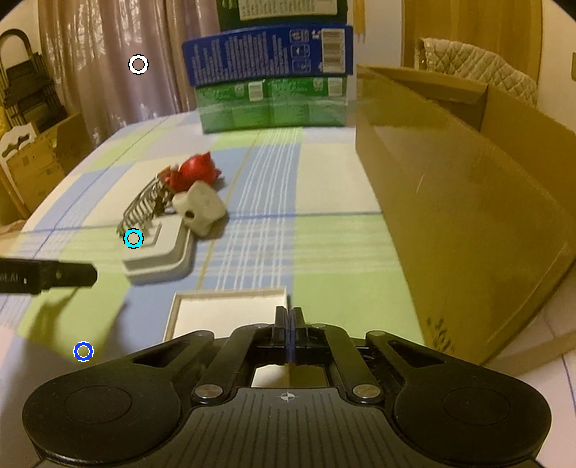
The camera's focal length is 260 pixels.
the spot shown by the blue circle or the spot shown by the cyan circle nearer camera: The spot shown by the blue circle
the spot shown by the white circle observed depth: 1093 millimeters
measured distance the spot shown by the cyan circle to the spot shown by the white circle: 1534 millimeters
